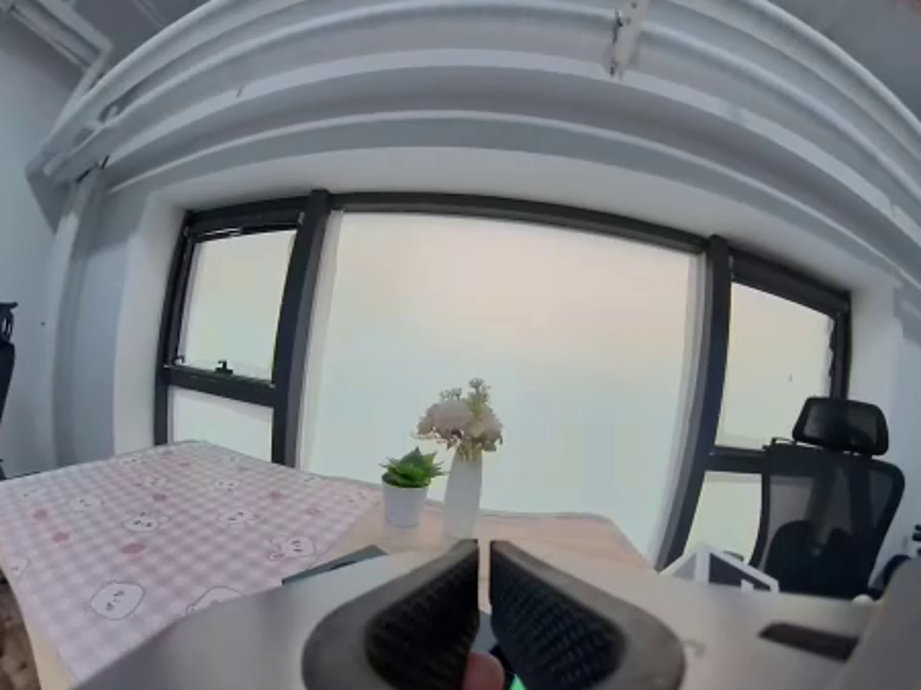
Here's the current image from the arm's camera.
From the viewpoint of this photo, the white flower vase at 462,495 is 624 mm away.
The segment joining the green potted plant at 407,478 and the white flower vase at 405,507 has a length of 64 mm.
